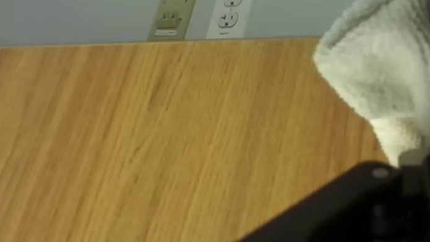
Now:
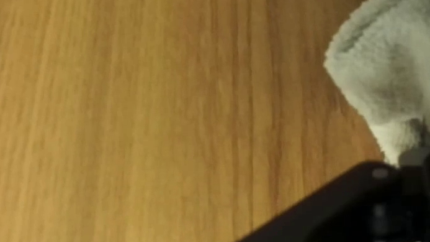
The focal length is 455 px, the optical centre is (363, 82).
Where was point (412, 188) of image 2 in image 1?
on the gripper
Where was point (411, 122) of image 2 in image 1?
moved
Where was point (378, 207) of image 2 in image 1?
on the gripper
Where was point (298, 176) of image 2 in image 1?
out of view
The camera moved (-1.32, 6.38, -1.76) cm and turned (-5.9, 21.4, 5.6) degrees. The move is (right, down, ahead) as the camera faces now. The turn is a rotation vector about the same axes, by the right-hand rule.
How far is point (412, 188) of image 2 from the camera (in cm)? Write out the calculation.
Match in image 1: it moves with the camera, so can't triangulate
Depth ≈ 12.3 cm
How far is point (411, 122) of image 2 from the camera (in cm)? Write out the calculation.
Match in image 1: it moved, so can't triangulate
Depth ≈ 14.9 cm
